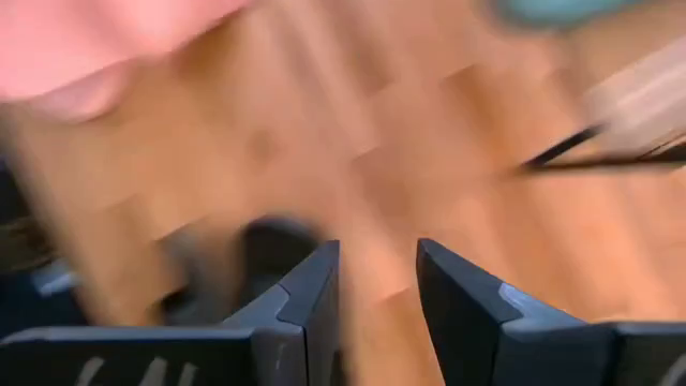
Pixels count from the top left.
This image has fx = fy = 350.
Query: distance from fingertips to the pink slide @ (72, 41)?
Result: 36.0 centimetres.
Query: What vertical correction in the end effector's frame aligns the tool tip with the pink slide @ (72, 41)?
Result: 7.5 centimetres up.
